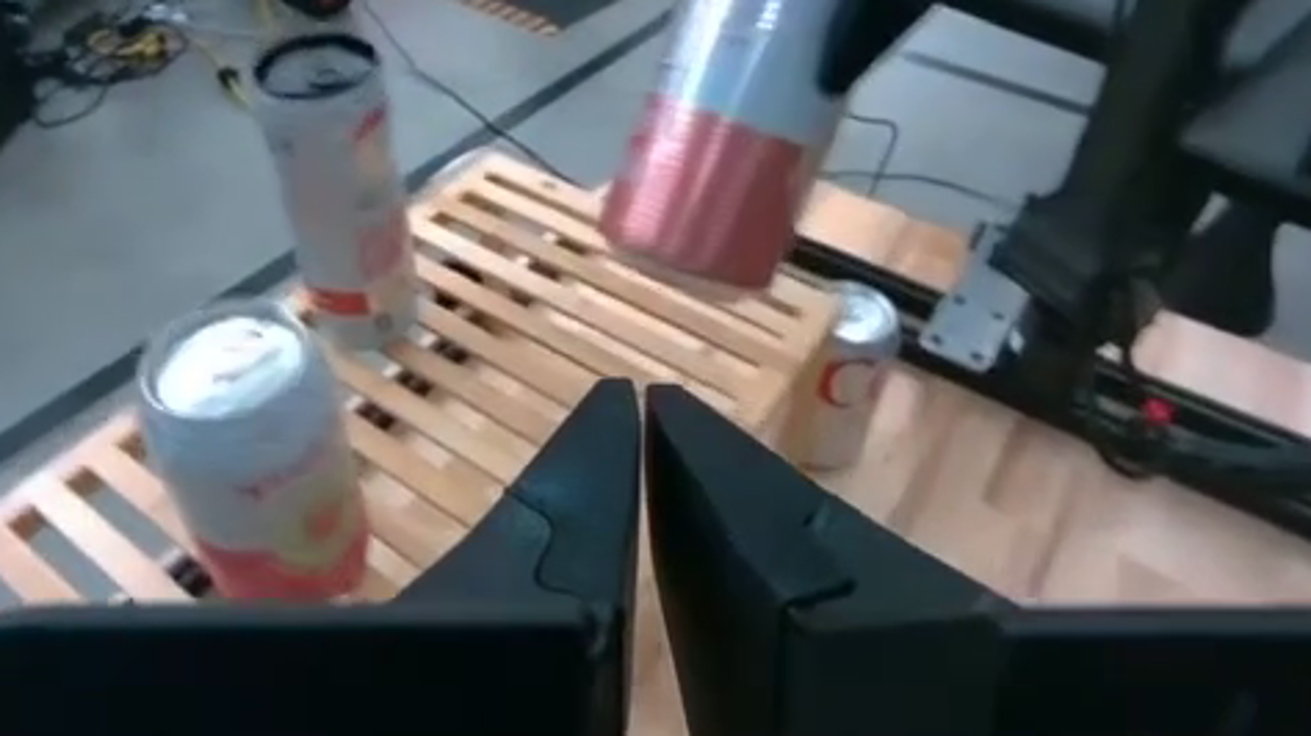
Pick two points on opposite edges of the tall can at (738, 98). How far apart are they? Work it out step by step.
True span ≈ 5.9 cm
Opposite edges: (661, 67), (830, 135)
Span in the image = √((830 − 661)² + (135 − 67)²) = 182 px
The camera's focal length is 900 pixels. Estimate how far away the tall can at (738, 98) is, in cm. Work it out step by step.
Depth = focal length × true span / span in the image = 900 × 5.9 / 182 = 29.2 cm
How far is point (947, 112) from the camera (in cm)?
263.6
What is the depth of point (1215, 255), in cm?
174.5
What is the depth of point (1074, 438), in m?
0.632
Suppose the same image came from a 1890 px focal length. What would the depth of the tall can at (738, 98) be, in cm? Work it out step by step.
Depth = focal length × true span / span in the image = 1890 × 5.9 / 182 = 61.3 cm
